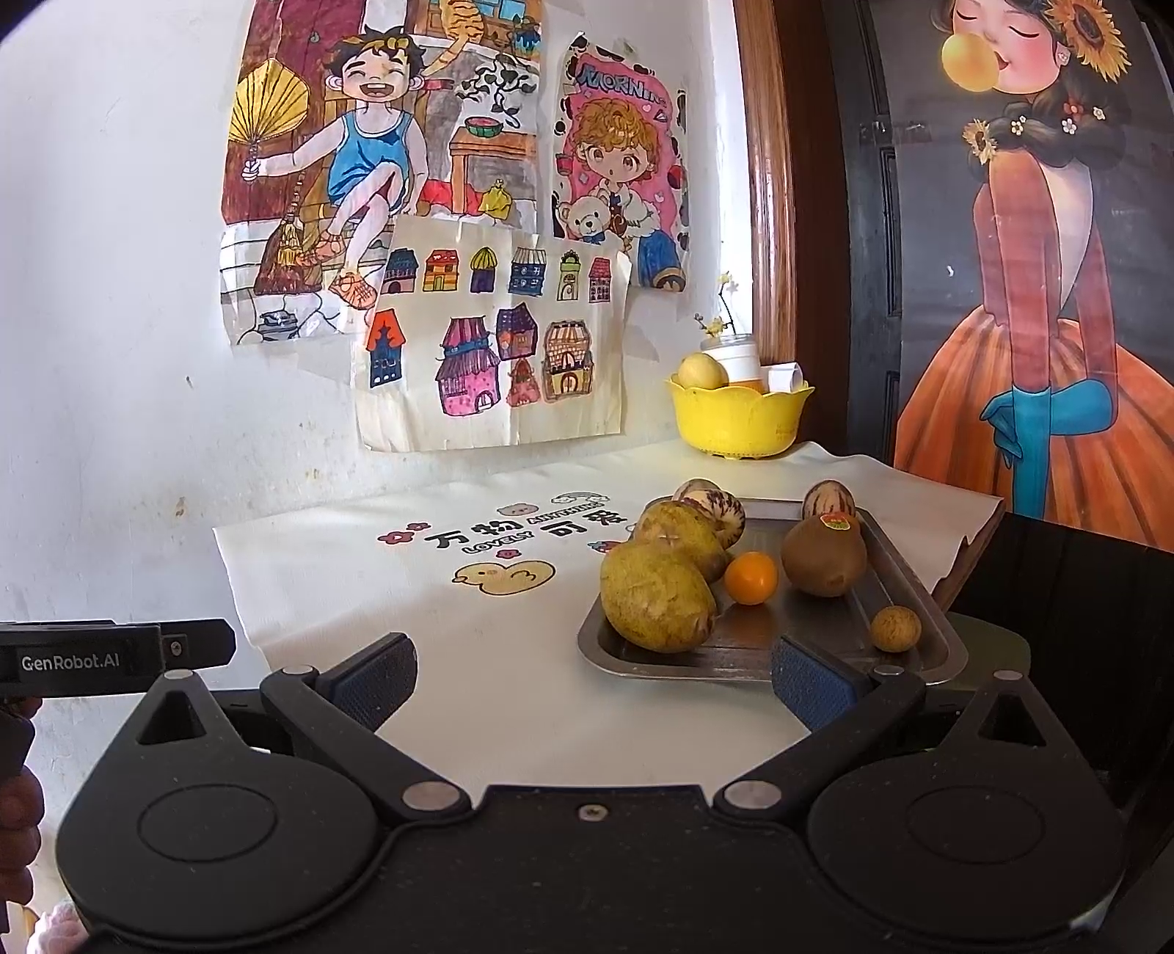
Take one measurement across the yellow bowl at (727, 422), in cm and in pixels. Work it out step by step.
Physical size ≈ 16.8 cm
Edges: (676, 415), (798, 422)
Size in pixels = sqrt((798 - 676)^2 + (422 - 415)^2) = 122 px
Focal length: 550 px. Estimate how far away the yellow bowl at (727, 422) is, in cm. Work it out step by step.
Depth = focal length * physical size / size in pixels = 550 * 16.8 / 122 = 75.7 cm
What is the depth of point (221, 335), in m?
0.419
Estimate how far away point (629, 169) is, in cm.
67.6
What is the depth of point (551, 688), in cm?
25.6
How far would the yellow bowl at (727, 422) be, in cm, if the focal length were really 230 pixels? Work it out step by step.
Depth = focal length * physical size / size in pixels = 230 * 16.8 / 122 = 31.7 cm
